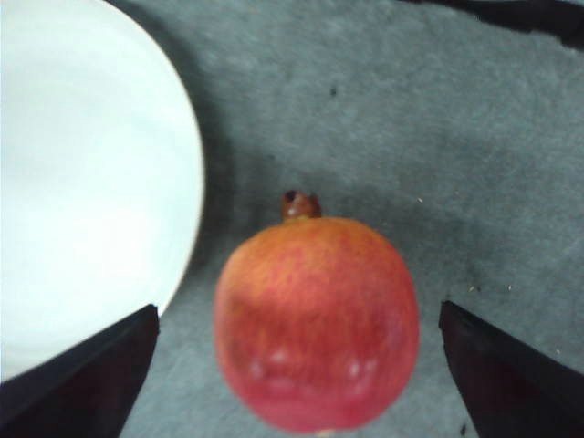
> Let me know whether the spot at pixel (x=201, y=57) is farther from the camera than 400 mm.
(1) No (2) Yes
1
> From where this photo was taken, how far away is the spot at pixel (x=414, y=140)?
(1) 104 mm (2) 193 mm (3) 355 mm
2
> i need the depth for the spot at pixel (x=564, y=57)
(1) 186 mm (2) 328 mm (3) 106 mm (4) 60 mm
1
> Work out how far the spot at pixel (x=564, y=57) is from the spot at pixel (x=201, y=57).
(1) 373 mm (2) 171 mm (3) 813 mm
2
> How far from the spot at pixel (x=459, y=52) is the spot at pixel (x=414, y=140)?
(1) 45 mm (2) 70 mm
1
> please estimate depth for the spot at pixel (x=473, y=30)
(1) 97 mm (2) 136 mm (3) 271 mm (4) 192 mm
4
